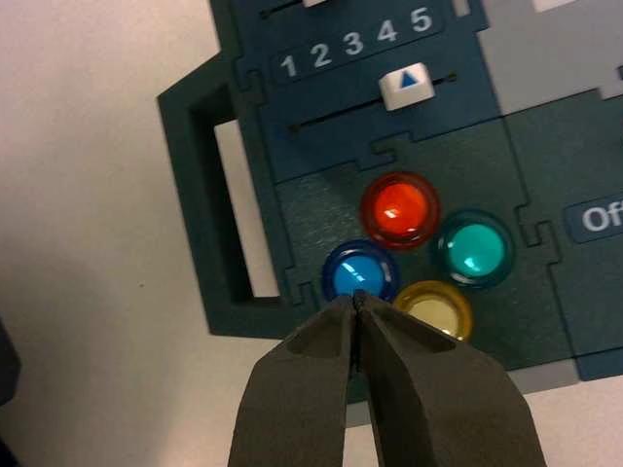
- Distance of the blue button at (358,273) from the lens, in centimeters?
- It's 16.4 cm away.
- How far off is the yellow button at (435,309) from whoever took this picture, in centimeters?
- 15.8 cm or so.
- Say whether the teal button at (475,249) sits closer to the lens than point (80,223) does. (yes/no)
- yes
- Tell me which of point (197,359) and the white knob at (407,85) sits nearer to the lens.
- Closer: the white knob at (407,85)
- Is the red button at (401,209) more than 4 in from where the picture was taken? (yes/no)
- yes
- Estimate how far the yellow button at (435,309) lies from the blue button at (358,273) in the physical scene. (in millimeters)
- Looks like 33 mm.
